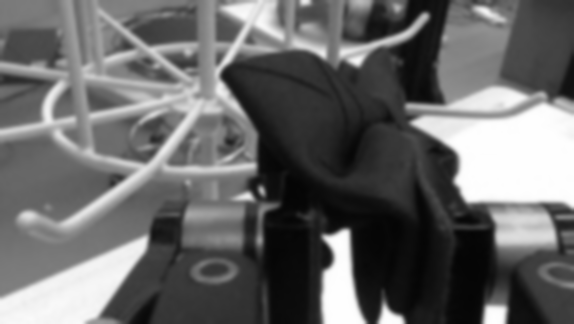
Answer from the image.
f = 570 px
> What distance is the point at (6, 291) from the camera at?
122.8 centimetres
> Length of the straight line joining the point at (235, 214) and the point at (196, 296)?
2.4 centimetres
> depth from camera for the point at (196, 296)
6.6 centimetres
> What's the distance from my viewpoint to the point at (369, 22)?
242.0 centimetres
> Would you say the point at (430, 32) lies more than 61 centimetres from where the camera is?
Yes
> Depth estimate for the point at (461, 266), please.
8.1 centimetres
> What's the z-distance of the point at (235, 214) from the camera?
8.9 centimetres
